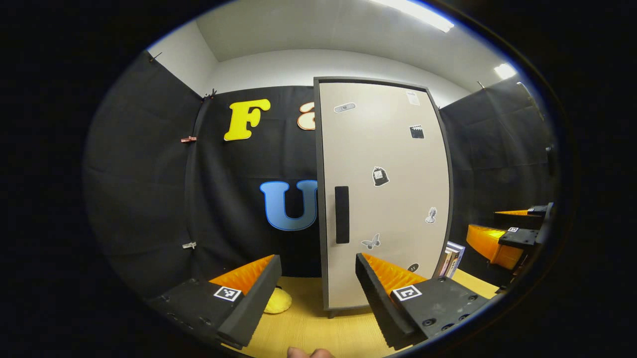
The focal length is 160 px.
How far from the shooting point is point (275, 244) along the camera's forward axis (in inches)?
30.87

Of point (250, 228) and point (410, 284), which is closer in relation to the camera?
point (410, 284)

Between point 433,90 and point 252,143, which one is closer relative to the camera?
point 252,143

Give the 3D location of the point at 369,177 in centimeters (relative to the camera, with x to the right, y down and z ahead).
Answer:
(12.0, -1.1, 35.2)

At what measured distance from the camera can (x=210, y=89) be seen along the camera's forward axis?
84.1 cm

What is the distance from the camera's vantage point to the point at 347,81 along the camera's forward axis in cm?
38.6

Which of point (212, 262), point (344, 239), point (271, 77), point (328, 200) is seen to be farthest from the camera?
point (271, 77)

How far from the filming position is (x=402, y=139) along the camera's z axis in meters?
0.344

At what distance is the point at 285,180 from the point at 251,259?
57.4cm

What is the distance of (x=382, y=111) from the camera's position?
1.161 feet

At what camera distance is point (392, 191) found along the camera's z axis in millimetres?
344

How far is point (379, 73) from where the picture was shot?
94.6 centimetres

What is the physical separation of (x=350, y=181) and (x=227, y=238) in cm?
81.9

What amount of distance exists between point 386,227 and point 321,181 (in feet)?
0.671

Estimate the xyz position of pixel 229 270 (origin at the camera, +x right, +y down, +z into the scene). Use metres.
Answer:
(-0.559, 0.642, 0.751)

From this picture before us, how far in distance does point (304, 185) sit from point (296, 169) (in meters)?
0.105

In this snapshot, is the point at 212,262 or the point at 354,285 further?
the point at 212,262

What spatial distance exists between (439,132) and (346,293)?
23.12 inches

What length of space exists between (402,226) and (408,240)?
5.3 centimetres

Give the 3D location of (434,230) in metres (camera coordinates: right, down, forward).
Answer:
(0.317, 0.150, 0.325)

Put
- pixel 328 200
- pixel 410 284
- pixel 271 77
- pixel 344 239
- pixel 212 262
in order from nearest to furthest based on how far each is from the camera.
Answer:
pixel 410 284 → pixel 344 239 → pixel 328 200 → pixel 212 262 → pixel 271 77

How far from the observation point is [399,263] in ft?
1.102

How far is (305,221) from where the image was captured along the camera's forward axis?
80.0cm
